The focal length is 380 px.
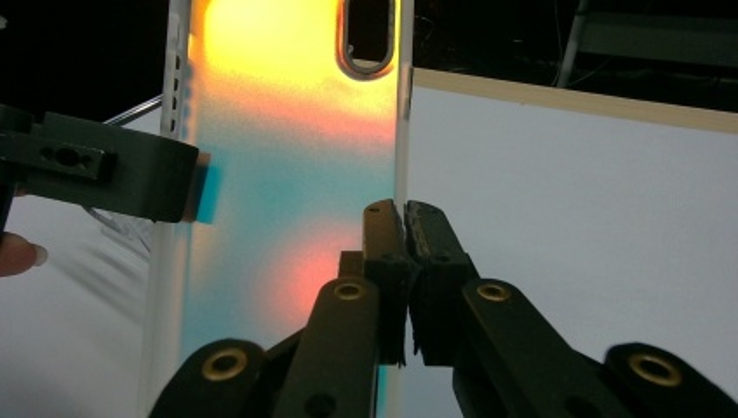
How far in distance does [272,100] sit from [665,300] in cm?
24.1

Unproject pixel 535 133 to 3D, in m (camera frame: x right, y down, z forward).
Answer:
(0.158, -0.071, 0.358)

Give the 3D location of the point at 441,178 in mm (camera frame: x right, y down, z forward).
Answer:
(62, -25, 320)

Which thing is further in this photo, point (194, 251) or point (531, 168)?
point (531, 168)

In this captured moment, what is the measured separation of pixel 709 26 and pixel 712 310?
1.489m

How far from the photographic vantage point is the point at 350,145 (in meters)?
0.137

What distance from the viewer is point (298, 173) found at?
0.127 meters

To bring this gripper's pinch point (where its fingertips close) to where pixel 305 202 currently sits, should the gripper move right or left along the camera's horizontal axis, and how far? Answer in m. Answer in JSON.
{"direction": "left", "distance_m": 0.029}

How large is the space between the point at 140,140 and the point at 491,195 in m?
0.250

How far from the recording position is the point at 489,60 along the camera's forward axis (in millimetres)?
1687

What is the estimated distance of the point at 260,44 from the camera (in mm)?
140

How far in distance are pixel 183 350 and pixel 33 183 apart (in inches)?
2.67

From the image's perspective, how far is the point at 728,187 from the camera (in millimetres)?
282

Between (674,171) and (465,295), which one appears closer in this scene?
(465,295)

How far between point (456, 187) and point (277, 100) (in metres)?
0.202

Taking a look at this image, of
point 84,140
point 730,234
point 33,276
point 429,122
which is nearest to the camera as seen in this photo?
point 84,140

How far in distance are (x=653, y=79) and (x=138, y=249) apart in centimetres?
213.9

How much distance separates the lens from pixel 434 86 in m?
0.489

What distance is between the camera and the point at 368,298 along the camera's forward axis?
7.0 centimetres

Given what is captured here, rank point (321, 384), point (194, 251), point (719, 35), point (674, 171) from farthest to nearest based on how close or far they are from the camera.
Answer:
1. point (719, 35)
2. point (674, 171)
3. point (194, 251)
4. point (321, 384)

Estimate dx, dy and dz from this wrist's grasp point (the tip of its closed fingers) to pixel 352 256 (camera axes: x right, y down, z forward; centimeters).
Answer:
(-1.3, 0.5, -2.1)

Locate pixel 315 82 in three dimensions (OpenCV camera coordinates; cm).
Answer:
(-1.9, -4.6, 13.9)

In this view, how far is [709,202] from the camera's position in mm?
272

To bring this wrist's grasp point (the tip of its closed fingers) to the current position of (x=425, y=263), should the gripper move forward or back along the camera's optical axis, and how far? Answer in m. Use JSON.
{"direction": "back", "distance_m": 0.034}

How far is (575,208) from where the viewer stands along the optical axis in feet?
0.920

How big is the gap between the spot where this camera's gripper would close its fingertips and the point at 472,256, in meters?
0.157

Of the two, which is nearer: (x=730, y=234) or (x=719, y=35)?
(x=730, y=234)
